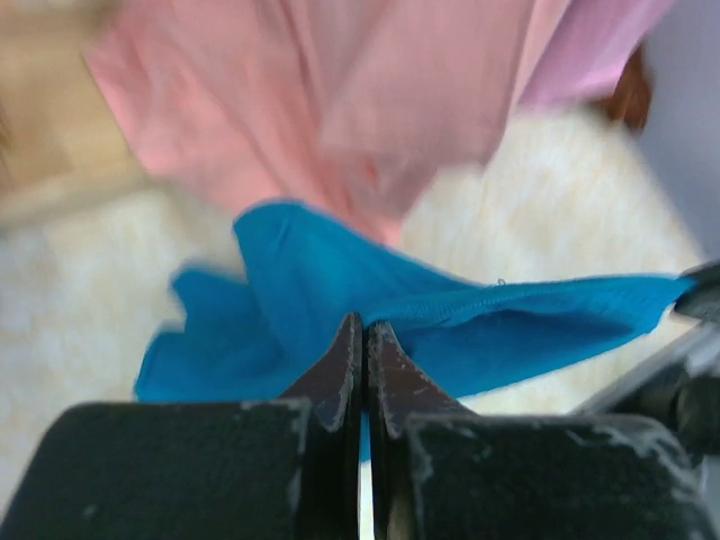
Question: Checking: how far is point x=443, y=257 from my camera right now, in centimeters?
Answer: Somewhere near 55.6 cm.

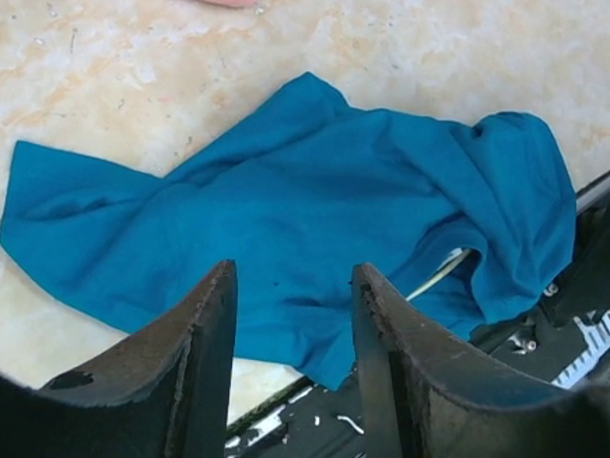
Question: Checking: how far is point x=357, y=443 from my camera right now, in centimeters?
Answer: Somewhere near 40.0 cm.

